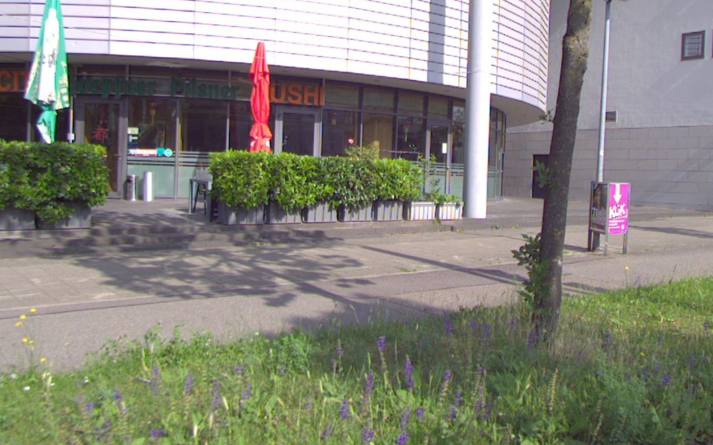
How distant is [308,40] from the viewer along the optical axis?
54.0 ft

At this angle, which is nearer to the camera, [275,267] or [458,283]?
[458,283]

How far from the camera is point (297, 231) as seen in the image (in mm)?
13005

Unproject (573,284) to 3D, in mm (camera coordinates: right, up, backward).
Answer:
(2778, -766, -8705)

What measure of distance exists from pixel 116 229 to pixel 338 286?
5.17m

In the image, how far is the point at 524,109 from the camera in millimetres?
25512

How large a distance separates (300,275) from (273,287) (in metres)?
0.86

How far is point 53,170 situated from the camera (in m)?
10.5

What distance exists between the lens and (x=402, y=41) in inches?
695

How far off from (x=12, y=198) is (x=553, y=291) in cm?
787

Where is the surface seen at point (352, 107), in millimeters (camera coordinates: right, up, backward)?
(-129, 3067, -18800)

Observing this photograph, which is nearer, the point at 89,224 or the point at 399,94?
the point at 89,224

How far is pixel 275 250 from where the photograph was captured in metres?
10.6

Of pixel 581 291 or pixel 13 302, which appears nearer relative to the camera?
pixel 13 302

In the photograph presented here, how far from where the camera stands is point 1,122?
24956 millimetres

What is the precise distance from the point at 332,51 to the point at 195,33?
330 cm

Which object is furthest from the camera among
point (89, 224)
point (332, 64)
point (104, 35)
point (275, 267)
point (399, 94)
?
point (399, 94)

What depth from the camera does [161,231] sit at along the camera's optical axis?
39.0ft

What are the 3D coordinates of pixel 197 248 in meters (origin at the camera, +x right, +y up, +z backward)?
(-2.53, -0.40, -10.97)

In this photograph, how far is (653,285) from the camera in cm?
798

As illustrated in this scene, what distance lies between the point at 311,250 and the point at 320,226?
2717 mm

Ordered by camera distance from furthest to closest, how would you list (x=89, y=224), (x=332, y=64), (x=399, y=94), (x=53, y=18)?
(x=399, y=94)
(x=332, y=64)
(x=53, y=18)
(x=89, y=224)

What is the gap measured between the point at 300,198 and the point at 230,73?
559 centimetres
